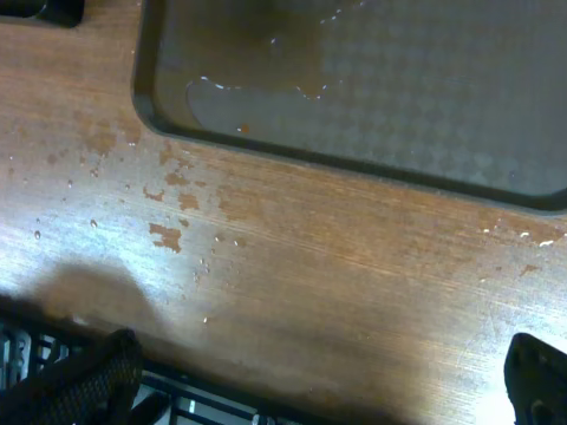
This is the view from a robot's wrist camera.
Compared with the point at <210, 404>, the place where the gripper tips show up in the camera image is higher.
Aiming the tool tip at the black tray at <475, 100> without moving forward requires 5 inches to the right and 1 inch up.
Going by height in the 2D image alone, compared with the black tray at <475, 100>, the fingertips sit lower.
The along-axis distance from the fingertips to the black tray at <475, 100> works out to 9 inches.
